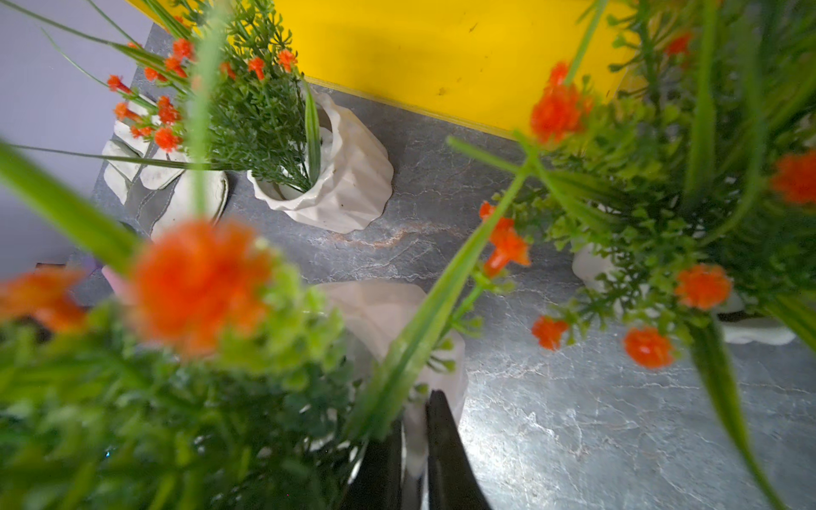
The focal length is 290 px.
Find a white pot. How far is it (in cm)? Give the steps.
Position in the image: (349, 194)
Edges: (292, 218), (368, 129)
Size in the image = √((368 − 292)² + (218 − 129)²) = 117 px
Real size ≈ 8.4 cm
Depth = focal length × real size / size in the image = 290 × 8.4 / 117 = 20.8 cm
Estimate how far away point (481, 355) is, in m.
0.214
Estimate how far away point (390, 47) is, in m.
0.259
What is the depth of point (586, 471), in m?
0.184
